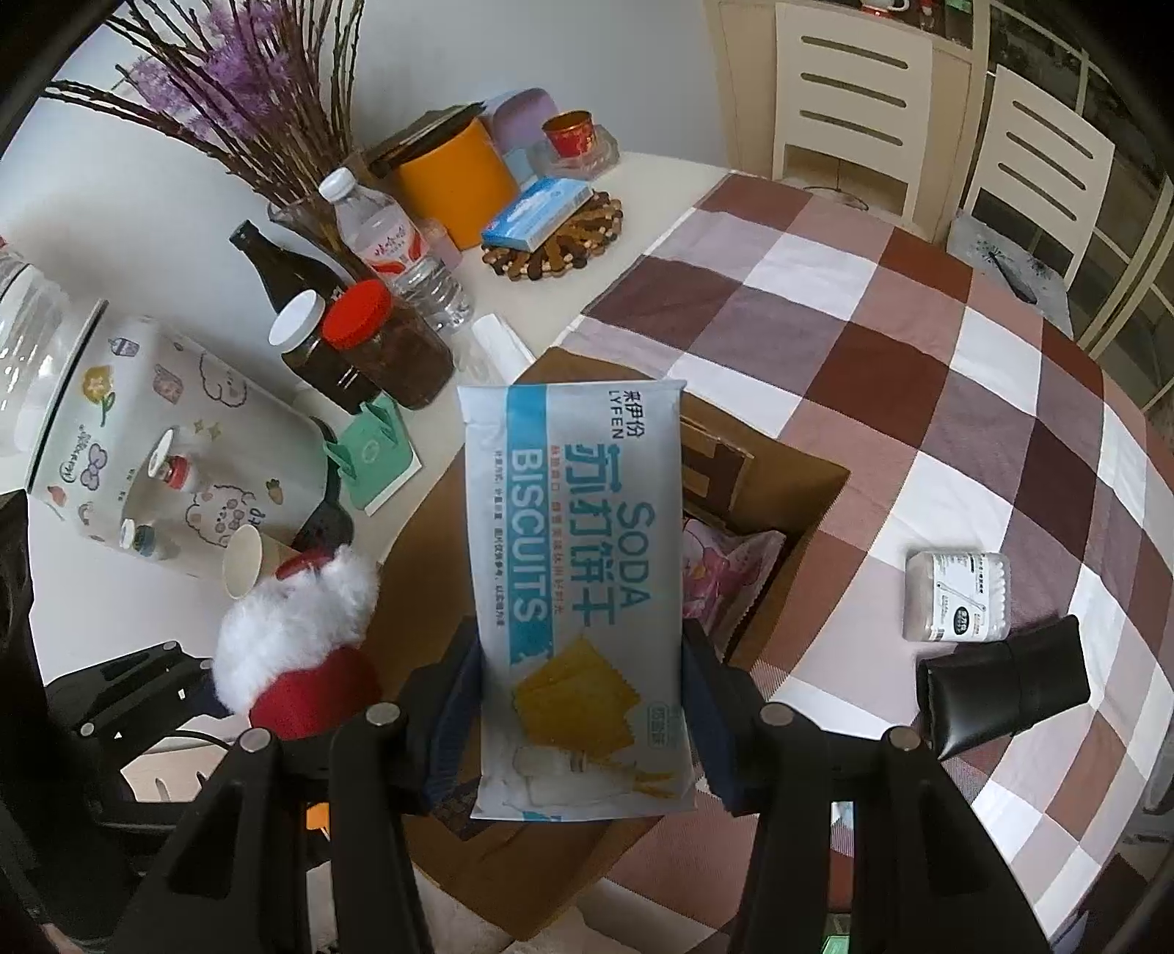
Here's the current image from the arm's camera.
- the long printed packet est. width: 0.049 m.
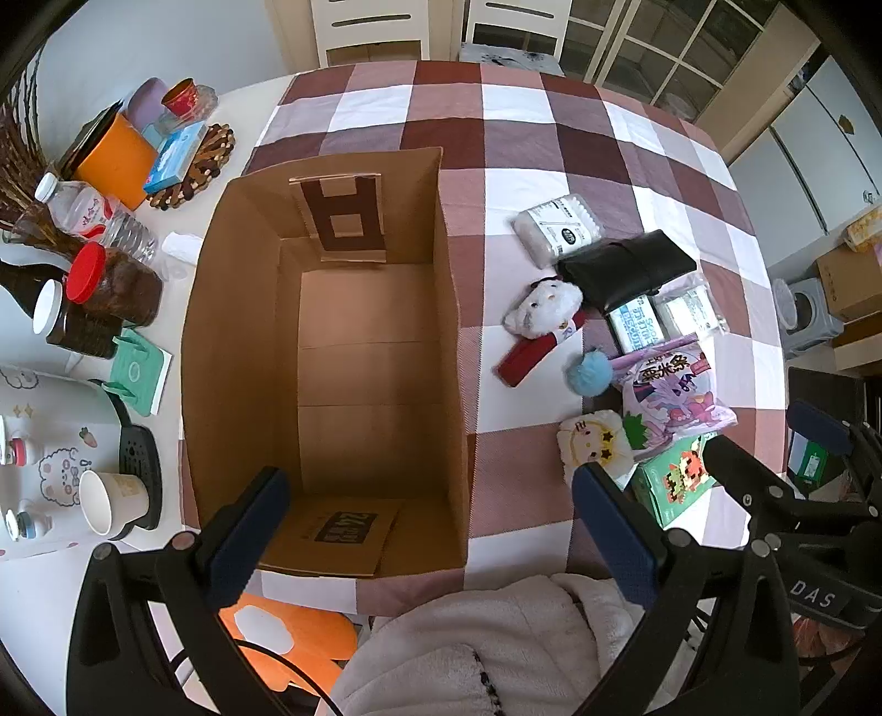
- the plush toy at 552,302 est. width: 0.044 m.
